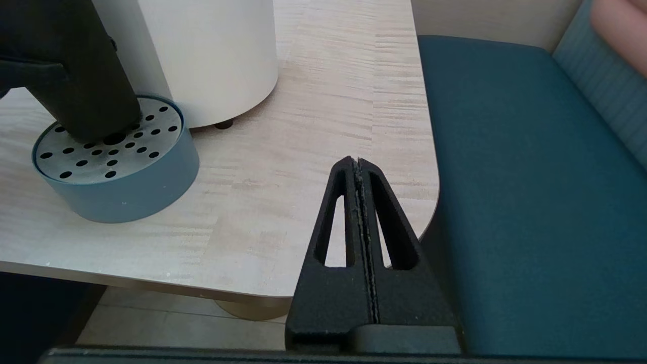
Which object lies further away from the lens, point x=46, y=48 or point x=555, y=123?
point x=555, y=123
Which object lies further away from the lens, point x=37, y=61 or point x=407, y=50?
point x=407, y=50
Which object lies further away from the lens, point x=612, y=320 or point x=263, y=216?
point x=612, y=320
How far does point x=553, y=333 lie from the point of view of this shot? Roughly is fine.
about 49cm
